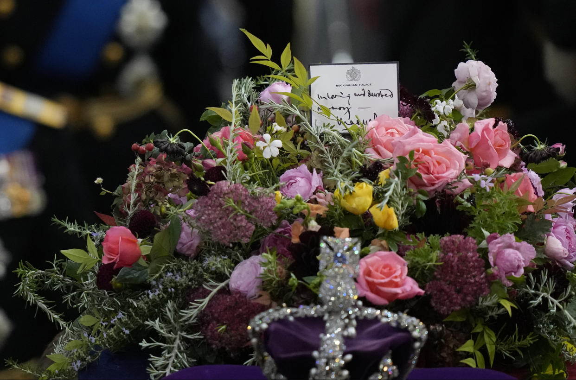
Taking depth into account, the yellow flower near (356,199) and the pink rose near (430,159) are 12.5 cm apart.
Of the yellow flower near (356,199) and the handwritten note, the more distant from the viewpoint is the handwritten note.
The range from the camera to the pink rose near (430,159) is 107.2 cm.
